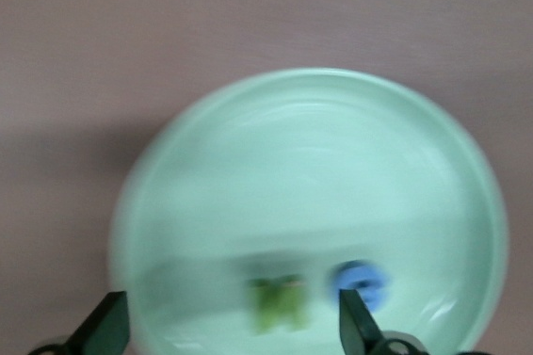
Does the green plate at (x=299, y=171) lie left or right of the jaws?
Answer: right
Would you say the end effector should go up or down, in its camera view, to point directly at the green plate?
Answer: up
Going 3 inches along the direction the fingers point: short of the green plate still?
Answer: no
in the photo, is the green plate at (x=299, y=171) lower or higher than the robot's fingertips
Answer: higher
